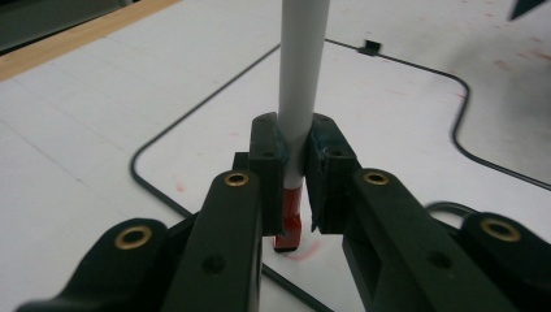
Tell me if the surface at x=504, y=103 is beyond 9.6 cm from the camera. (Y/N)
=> Y.
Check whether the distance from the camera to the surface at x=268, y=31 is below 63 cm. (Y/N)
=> Y.
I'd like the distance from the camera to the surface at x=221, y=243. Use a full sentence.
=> Relative to the camera, the surface at x=221, y=243 sits at a depth of 5.5 cm.
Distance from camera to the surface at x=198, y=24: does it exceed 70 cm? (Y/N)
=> N.
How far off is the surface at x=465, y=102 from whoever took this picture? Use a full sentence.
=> The range from the camera to the surface at x=465, y=102 is 20.4 cm.
